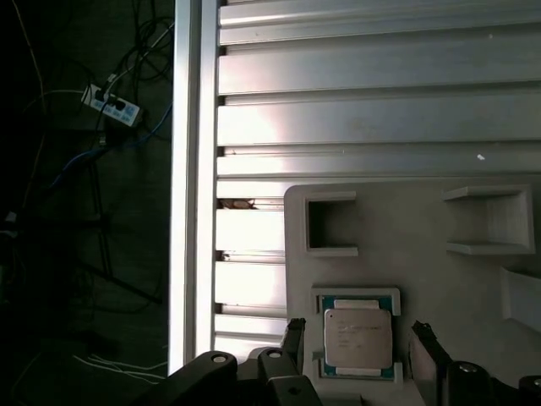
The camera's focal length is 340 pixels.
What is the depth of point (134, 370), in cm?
109.3
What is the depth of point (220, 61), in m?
0.256
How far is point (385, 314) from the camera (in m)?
0.205
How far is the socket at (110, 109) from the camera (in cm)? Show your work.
Actual size ≈ 6.9 cm
Endpoints: (107, 116), (116, 97)
Apparent size = sqrt((116 - 107)^2 + (116 - 97)^2) = 21 px
Depth = focal length * actual size / apparent size = 340 * 6.9 / 21 = 111.7 cm
